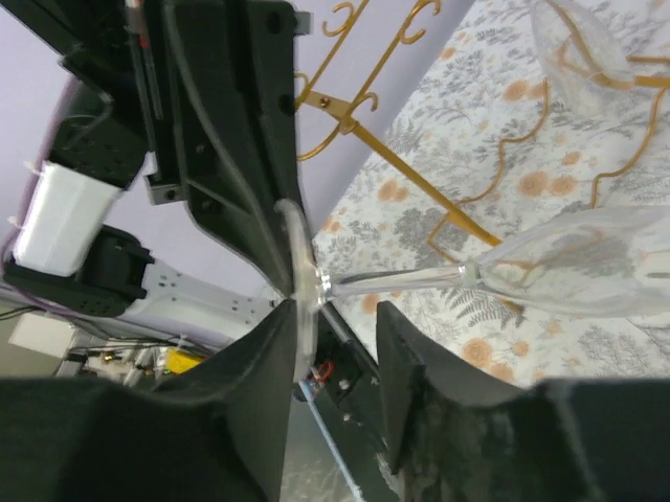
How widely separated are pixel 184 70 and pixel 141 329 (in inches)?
33.49

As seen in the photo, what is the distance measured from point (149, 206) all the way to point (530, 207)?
66.7 centimetres

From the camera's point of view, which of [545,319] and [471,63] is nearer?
[545,319]

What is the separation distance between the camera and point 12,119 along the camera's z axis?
0.638m

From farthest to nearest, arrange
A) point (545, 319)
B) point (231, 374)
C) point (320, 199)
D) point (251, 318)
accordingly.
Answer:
1. point (320, 199)
2. point (251, 318)
3. point (545, 319)
4. point (231, 374)

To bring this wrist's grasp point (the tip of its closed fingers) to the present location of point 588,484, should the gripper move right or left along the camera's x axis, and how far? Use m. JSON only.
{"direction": "right", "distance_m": 0.019}

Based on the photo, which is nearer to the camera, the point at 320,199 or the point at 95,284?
the point at 95,284

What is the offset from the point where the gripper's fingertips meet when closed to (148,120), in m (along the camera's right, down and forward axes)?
(-0.090, -0.083, 0.044)

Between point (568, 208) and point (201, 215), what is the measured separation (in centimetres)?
45.7

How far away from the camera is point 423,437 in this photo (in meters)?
0.068

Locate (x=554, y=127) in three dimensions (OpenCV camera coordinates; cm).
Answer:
(29.6, -17.7, 55.8)

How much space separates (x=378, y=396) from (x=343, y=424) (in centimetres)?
7.7

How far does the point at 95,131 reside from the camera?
27.7 centimetres

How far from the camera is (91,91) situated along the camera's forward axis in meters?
0.262

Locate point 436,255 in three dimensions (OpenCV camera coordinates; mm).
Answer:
(148, 0, 623)

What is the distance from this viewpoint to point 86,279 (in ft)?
1.465

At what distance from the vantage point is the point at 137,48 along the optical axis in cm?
17.2

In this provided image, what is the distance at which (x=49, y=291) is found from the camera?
42.8 centimetres

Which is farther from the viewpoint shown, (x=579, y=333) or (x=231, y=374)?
(x=579, y=333)

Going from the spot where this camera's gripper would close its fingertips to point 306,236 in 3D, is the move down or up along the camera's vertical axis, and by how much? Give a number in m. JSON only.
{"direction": "up", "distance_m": 0.026}

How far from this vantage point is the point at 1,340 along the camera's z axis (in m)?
1.601

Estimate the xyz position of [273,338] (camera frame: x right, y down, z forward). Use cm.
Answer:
(-1.6, 2.1, 10.2)

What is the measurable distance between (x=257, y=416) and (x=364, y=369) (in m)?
0.576

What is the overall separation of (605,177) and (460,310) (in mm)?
237

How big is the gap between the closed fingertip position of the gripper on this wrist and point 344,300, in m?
0.591

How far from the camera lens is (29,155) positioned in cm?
66.8

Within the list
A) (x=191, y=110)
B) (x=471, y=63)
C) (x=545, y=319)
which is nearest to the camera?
(x=191, y=110)
